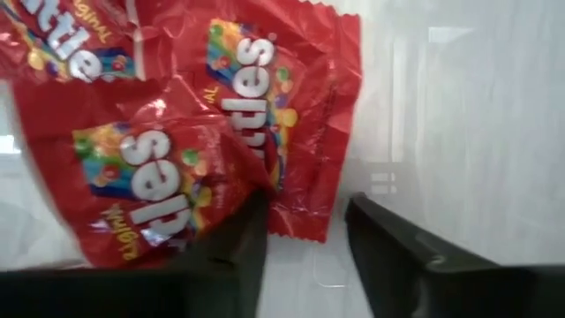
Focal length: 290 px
Does the red packet at (222, 132) lie on the left-hand or right-hand side of the gripper? Answer in a sentence.
=> The red packet at (222, 132) is positioned to the gripper's left.
How much should the hand move up or down, in its own frame, to line up with the red packet at (222, 132)? Answer in a sentence.
=> To line the gripper up with the red packet at (222, 132) in its own frame, it must move 32 millimetres up.
How far away from the viewer does the red packet at (222, 132) sit? Answer in a sentence.
=> From the lens, the red packet at (222, 132) is about 90 millimetres away.
